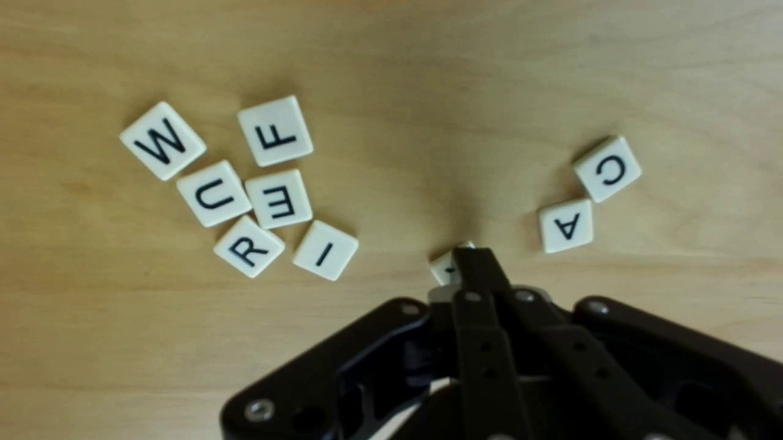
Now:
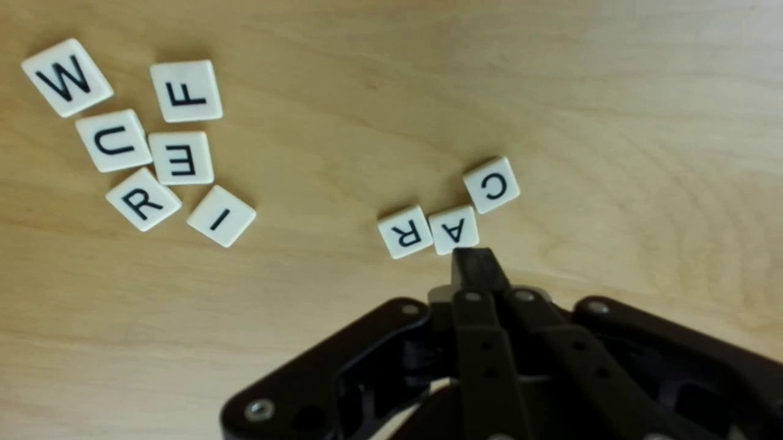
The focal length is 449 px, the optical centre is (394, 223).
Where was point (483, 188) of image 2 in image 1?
[598, 174]
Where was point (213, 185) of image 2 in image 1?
[312, 221]
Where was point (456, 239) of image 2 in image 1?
[569, 236]
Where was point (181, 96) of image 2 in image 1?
[271, 138]
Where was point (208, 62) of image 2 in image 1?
[292, 98]
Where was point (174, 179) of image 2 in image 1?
[274, 222]
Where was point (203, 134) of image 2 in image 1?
[297, 172]
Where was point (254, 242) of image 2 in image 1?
[360, 271]
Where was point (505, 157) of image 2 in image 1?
[620, 136]
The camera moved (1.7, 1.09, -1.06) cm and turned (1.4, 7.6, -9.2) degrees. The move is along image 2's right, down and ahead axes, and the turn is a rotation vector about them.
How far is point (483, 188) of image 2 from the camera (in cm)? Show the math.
Match in image 1: (598, 174)
Lens distortion: small
Without the rotation = (598, 174) rotated by (-1.4, -7.6, 9.2) degrees = (534, 214)
Parallax in x = 534 - 483 = 51 px
Pixels from centre = 534 - 394 = 140 px
Depth = (focal length * move right - pixels from centre * move ahead) / parallax = (449 * 1.7 - 140 * (-1.06)) / 51 = (763.3 - (-148.4)) / 51 = 911.7 / 51 = 17.9 cm
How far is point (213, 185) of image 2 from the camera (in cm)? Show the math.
Match in image 1: (312, 221)
Lens distortion: small
Without the rotation = (312, 221) rotated by (-1.4, -7.6, 9.2) degrees = (249, 214)
Parallax in x = 249 - 213 = 36 px
Pixels from centre = 249 - 394 = -145 px
Depth = (focal length * move right - pixels from centre * move ahead) / parallax = (449 * 1.7 - (-145) * (-1.06)) / 36 = (763.3 - 153.7) / 36 = 609.6 / 36 = 16.9 cm
